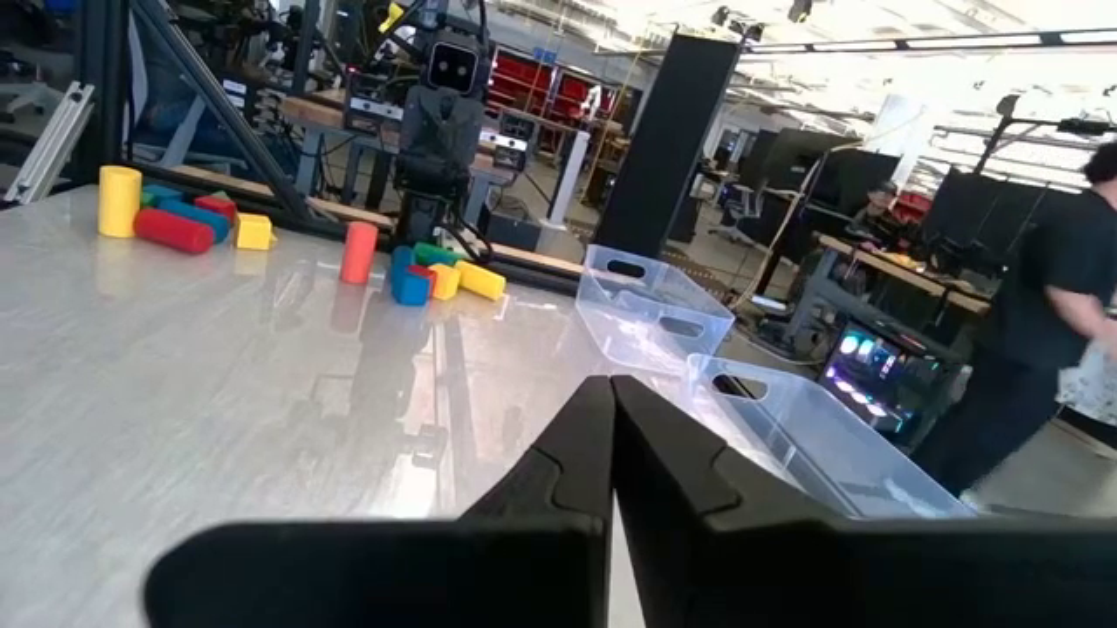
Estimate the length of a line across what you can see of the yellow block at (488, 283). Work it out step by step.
Actual size ≈ 5.4 cm
Edge pixels: (462, 273), (504, 290)
Size in pixels = √((504 - 462)² + (290 - 273)²) = 45 px
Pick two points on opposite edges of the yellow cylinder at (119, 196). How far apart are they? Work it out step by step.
Actual size ≈ 6.6 cm
Edge pixels: (118, 236), (121, 166)
Size in pixels = √((121 - 118)² + (236 - 166)²) = 70 px
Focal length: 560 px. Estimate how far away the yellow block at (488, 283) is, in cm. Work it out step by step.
Depth = focal length × actual size / size in pixels = 560 × 5.4 / 45 = 67.2 cm
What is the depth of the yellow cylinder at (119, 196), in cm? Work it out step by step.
Depth = focal length × actual size / size in pixels = 560 × 6.6 / 70 = 52.8 cm
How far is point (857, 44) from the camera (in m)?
4.703
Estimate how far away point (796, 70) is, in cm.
492.2
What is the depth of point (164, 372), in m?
0.368
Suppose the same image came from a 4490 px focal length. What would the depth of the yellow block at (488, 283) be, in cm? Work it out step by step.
Depth = focal length × actual size / size in pixels = 4490 × 5.4 / 45 = 538.8 cm
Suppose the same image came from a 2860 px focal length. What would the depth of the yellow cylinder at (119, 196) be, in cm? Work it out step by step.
Depth = focal length × actual size / size in pixels = 2860 × 6.6 / 70 = 269.7 cm
